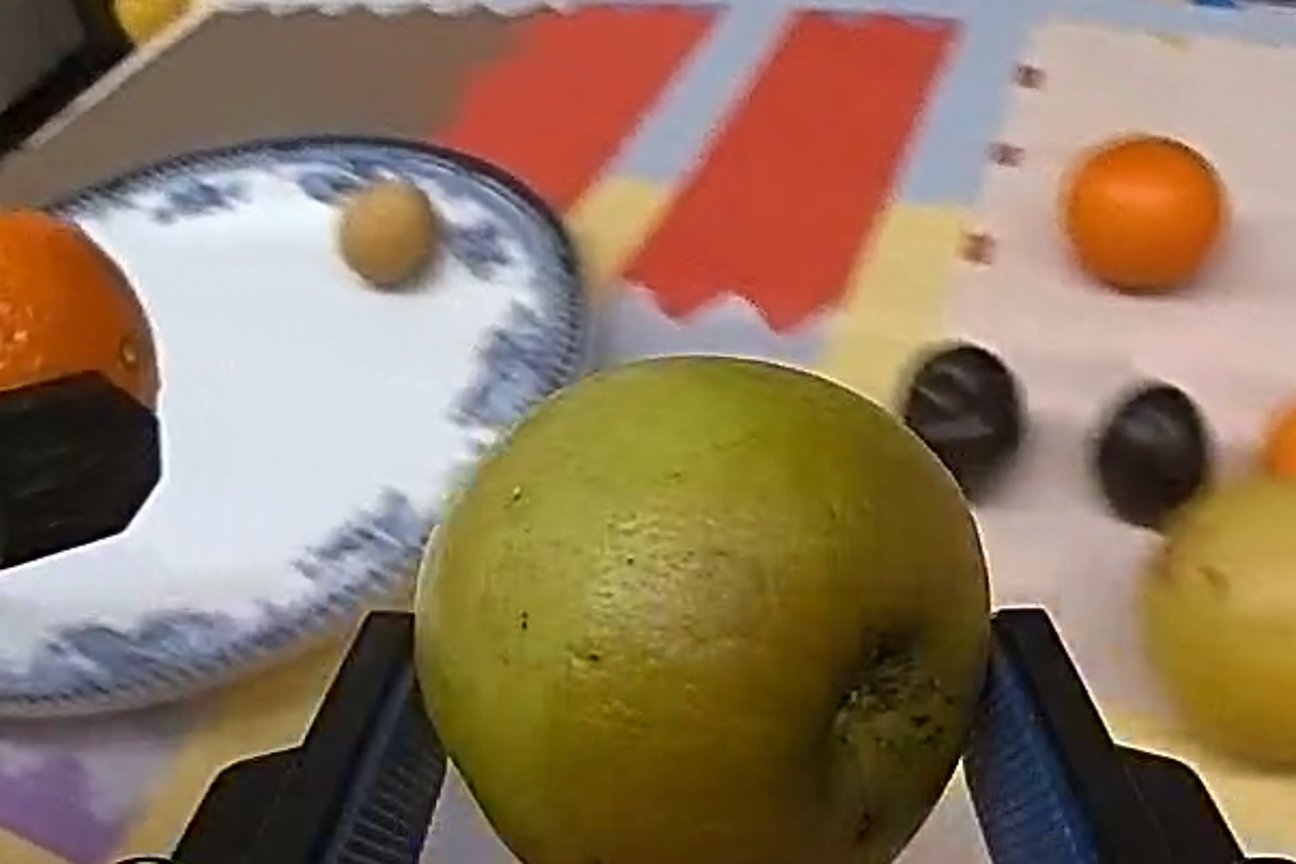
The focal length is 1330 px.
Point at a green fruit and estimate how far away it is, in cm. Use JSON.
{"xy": [712, 594], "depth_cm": 9.1}
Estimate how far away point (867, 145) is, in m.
0.387
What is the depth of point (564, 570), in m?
0.095
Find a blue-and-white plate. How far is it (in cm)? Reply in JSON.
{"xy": [319, 411], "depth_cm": 30.7}
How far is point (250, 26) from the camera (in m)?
0.524
